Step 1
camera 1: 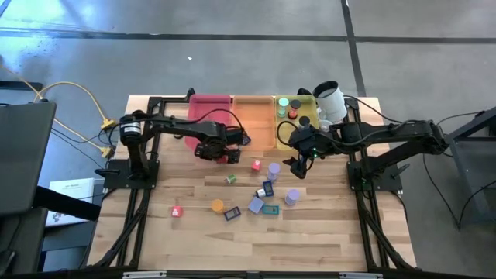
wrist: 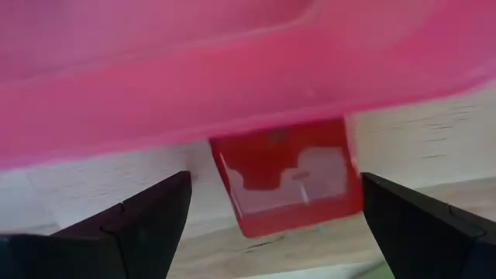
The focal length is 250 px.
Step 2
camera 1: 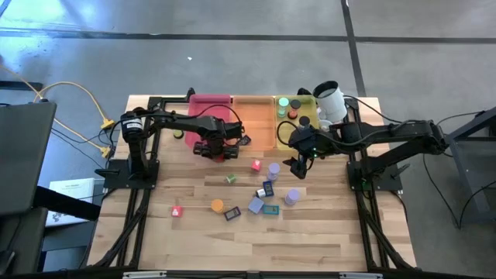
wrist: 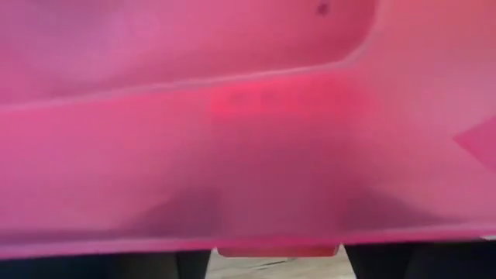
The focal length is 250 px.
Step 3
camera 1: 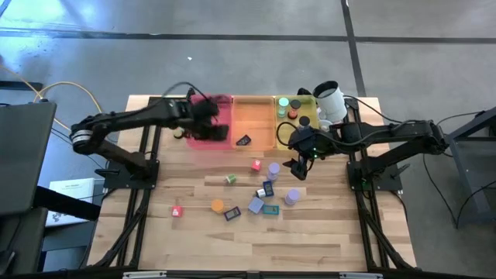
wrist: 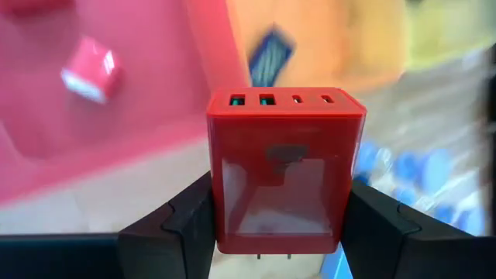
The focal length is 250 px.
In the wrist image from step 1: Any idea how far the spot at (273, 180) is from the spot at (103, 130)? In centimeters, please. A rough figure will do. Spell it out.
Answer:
Seven centimetres
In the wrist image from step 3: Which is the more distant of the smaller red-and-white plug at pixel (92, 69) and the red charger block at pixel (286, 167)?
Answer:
The smaller red-and-white plug
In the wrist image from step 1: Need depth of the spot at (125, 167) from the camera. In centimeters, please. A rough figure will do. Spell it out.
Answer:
Eleven centimetres
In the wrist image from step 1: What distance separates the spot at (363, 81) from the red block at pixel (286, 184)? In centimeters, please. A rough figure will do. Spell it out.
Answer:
Five centimetres
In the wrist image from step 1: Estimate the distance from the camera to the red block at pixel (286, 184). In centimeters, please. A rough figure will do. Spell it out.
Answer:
Nine centimetres
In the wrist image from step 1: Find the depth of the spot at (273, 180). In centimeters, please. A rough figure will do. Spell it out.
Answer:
Nine centimetres
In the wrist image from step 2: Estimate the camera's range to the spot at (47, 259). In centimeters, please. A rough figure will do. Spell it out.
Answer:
Four centimetres
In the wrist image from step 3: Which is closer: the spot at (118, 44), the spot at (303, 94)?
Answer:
The spot at (303, 94)
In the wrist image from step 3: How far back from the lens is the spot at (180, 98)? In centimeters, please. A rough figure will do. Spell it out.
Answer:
Twenty-four centimetres
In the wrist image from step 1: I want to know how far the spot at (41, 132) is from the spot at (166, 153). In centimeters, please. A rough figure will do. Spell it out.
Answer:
Five centimetres
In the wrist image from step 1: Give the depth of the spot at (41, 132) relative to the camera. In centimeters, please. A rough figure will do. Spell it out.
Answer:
Ten centimetres
